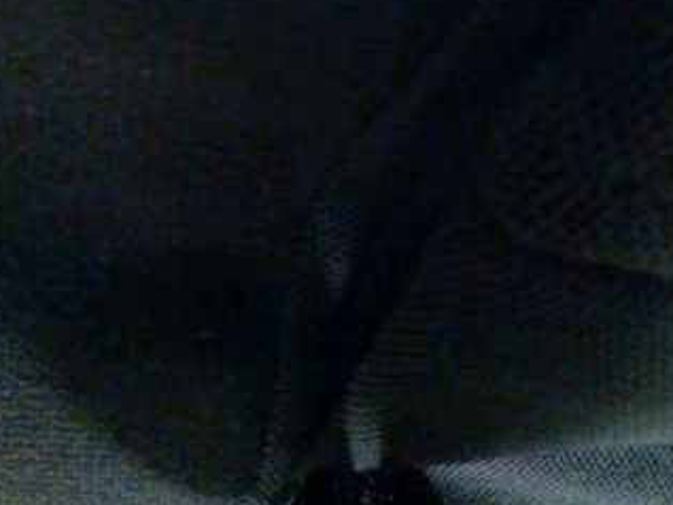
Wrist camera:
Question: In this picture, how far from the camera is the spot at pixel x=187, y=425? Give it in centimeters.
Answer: About 9.5 centimeters.

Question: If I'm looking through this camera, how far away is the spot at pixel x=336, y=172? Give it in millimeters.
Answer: About 78 millimeters.

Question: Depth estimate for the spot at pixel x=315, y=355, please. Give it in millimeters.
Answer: About 89 millimeters.

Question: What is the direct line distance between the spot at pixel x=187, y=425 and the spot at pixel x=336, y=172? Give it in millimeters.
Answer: About 42 millimeters.

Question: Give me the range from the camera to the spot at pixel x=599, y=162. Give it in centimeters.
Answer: About 7.8 centimeters.

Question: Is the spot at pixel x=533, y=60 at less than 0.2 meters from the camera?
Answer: Yes.

